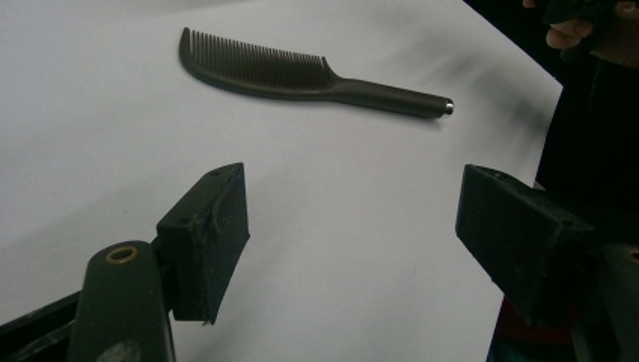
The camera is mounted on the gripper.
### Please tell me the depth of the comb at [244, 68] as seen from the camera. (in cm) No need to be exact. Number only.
22

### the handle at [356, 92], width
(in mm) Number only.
19

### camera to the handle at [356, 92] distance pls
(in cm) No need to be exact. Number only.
25

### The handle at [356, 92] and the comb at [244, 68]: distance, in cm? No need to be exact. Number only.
8

